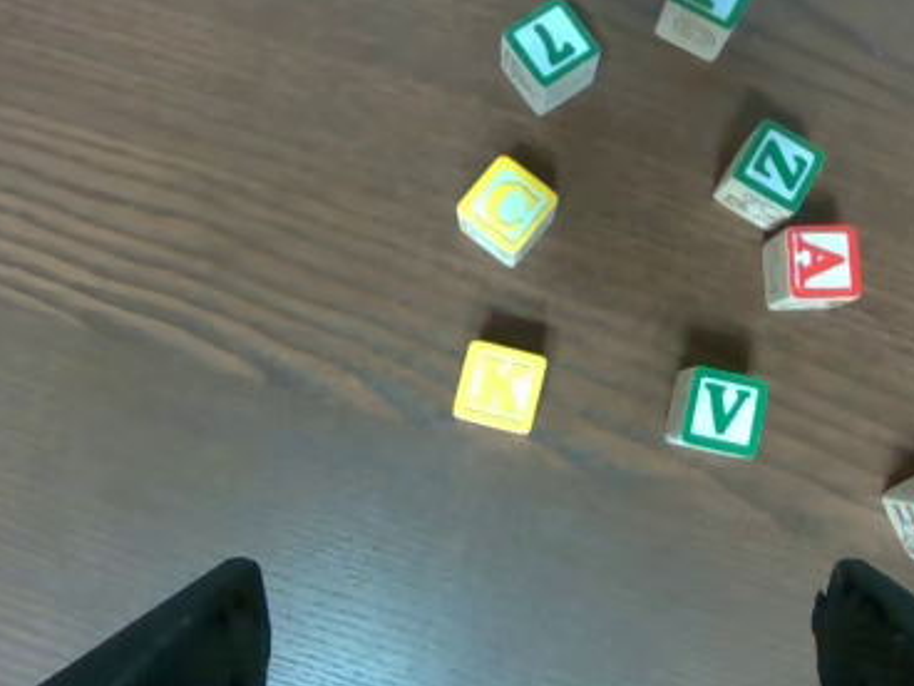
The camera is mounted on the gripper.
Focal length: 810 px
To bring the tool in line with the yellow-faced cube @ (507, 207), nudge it left.
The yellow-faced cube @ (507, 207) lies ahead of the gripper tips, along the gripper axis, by 23.2 cm.
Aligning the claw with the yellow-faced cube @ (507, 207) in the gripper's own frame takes 1.2 cm left and 2.7 cm down.
